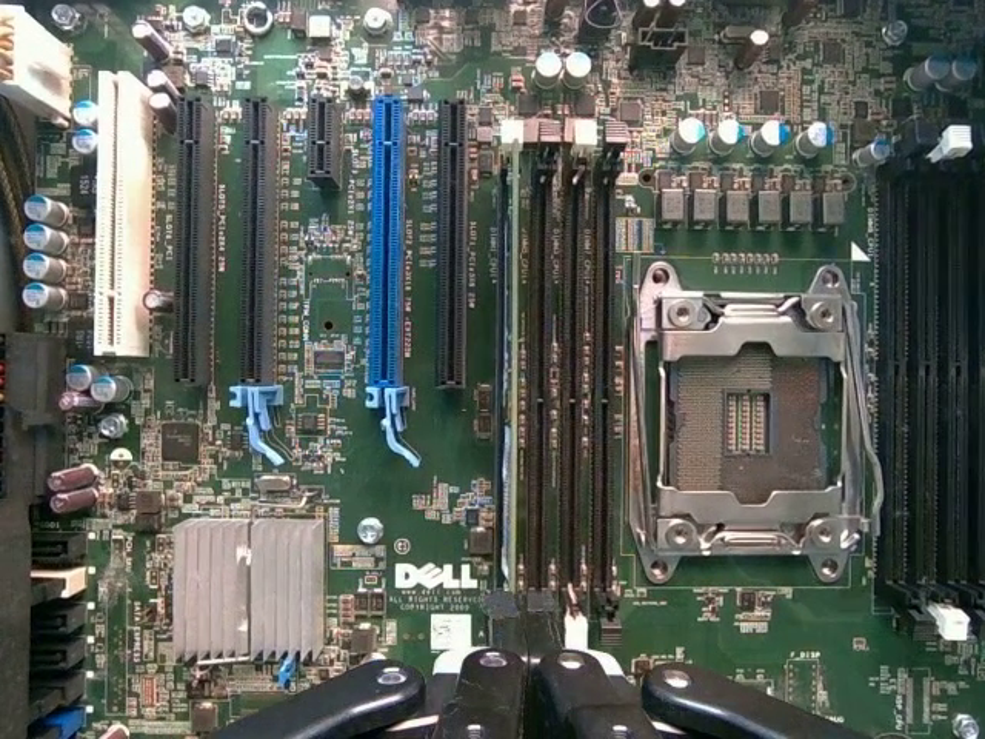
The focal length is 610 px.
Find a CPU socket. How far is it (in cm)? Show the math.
Position in the image: (748, 417)
Edge pixels: (749, 294), (749, 555)
Apparent span = 555 − 294 = 261 px
True span ≈ 8.4 cm
Distance from the camera = focal length × true span ÷ apparent span = 610 × 8.4 ÷ 261 = 19.6 cm
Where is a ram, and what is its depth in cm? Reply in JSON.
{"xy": [505, 385], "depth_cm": 19.5}
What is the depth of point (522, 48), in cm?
19.9
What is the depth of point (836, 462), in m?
0.198
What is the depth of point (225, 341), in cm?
19.6
